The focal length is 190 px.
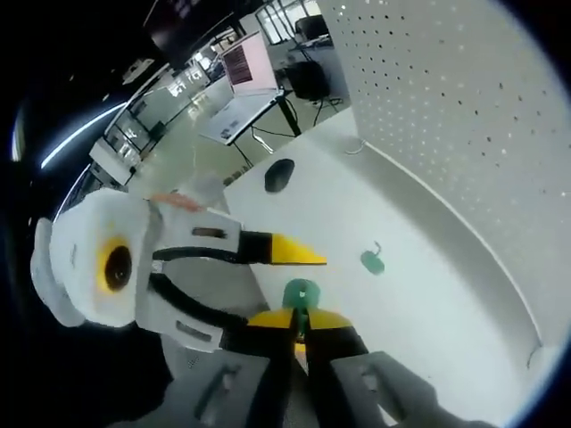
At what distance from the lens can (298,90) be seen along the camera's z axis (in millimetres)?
2227

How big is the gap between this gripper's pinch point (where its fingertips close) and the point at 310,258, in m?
0.029

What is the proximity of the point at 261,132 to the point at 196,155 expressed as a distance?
1.285m

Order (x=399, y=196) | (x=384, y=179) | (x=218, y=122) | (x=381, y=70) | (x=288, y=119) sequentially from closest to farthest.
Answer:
1. (x=381, y=70)
2. (x=399, y=196)
3. (x=384, y=179)
4. (x=218, y=122)
5. (x=288, y=119)

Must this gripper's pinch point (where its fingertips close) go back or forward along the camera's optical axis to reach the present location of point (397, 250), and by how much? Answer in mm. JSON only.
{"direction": "forward", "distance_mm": 158}

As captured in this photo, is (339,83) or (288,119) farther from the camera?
(339,83)

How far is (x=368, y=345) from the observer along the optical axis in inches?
8.92

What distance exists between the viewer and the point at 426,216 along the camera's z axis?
29.1 centimetres

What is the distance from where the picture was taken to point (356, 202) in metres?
0.360

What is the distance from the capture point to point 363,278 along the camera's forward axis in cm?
28.5

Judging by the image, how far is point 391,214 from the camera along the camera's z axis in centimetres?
32.1

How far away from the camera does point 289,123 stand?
783mm

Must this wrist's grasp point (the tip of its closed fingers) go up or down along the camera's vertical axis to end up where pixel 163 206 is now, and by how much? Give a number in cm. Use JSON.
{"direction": "up", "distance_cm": 6.4}

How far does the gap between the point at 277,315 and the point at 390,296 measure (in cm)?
23.8

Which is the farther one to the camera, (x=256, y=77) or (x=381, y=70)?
(x=256, y=77)

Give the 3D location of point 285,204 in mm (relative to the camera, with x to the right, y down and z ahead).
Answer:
(-29, -32, 422)

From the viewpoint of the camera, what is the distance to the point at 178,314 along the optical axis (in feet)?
0.309

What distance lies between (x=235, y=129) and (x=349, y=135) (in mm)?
337

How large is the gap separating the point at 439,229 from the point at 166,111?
247.92 inches

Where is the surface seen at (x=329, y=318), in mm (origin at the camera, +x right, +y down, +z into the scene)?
(16, 52, 88)

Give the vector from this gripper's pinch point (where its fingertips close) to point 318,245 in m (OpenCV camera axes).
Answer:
(0.025, -0.006, 0.217)

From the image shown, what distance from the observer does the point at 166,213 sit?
0.333 feet

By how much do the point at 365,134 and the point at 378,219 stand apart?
0.215 m

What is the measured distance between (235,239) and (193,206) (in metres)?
0.038

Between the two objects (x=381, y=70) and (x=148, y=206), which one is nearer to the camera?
(x=148, y=206)

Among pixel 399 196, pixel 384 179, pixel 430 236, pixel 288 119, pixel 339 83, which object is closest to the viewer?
pixel 430 236

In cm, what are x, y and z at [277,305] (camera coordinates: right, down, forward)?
(-3.6, 15.5, 31.2)
